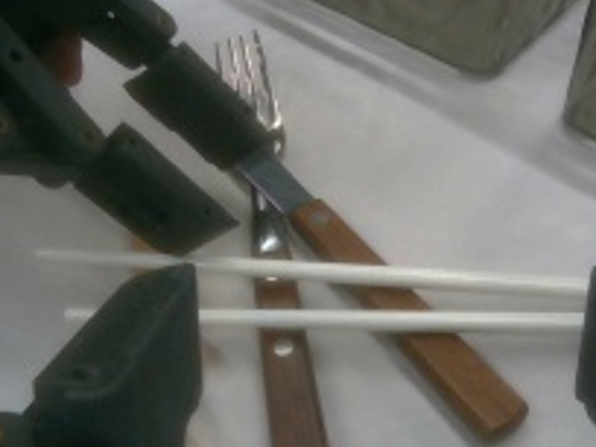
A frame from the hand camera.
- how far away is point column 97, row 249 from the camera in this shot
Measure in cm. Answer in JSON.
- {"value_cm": 22.9}
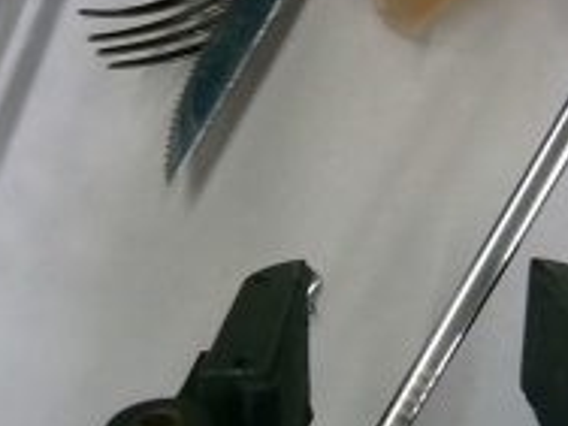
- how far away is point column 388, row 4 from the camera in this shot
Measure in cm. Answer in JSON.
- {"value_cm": 16.7}
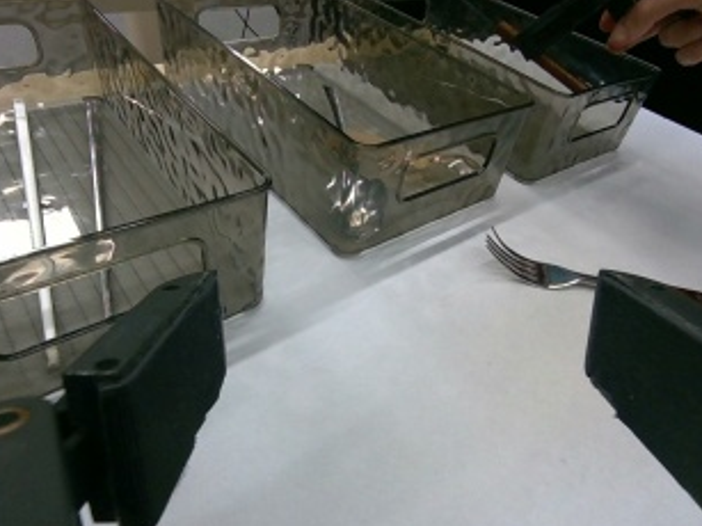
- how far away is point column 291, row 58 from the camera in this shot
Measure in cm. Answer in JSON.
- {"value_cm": 49.3}
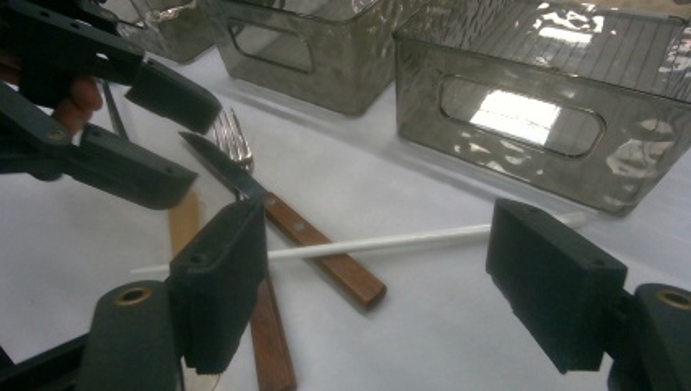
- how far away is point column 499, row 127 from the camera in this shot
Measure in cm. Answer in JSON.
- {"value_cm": 21.3}
